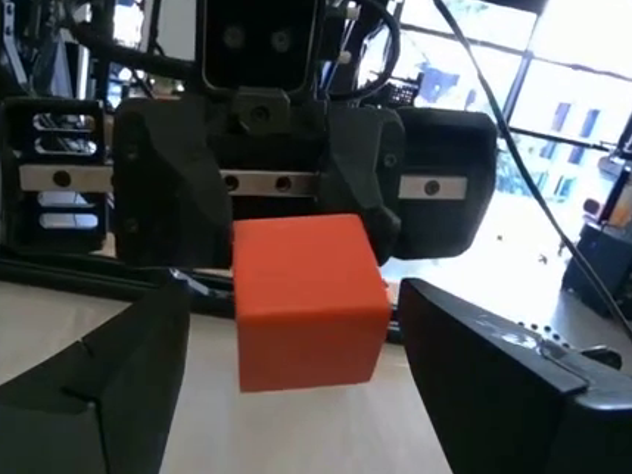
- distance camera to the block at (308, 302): 0.09 m
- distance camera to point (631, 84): 4.42 m
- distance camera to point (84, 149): 0.17 m
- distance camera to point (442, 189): 0.20 m
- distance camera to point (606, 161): 3.94 m
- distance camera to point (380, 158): 0.17 m
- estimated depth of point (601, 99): 4.44 m
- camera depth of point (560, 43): 4.34 m
